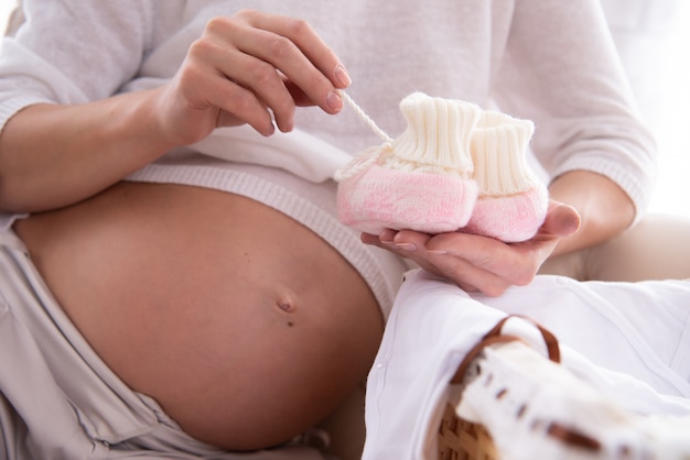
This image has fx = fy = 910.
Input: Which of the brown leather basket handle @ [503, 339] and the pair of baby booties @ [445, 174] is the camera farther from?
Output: pair of baby booties
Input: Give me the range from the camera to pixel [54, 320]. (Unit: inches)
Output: 29.4
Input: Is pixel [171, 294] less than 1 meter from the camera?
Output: yes
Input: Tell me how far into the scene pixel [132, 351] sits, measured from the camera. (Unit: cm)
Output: 74.6
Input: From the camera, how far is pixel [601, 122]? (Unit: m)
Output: 0.887
